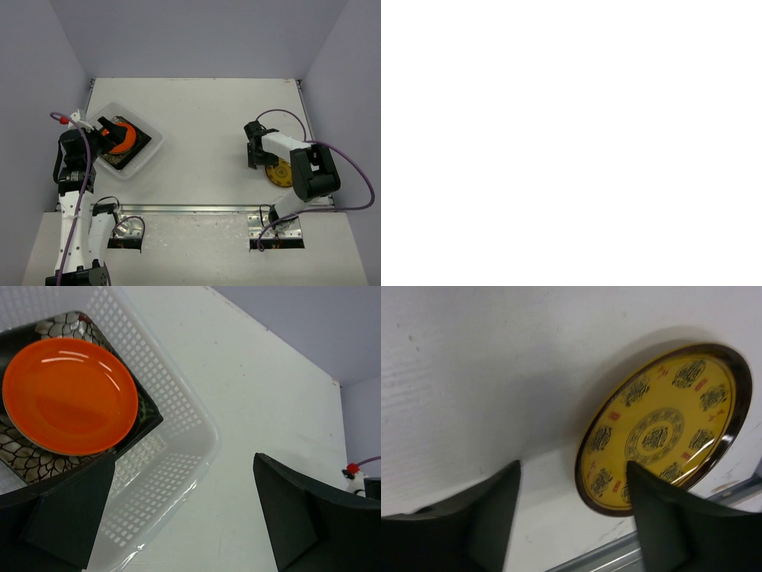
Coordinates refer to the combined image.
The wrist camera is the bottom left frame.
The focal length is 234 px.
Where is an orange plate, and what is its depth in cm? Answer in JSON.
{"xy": [70, 396], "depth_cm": 28.2}
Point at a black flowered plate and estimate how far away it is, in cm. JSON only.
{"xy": [21, 455], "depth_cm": 24.9}
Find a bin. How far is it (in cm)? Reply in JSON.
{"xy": [193, 465], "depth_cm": 34.0}
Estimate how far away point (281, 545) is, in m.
0.106
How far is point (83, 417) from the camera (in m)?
0.285
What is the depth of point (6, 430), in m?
0.248
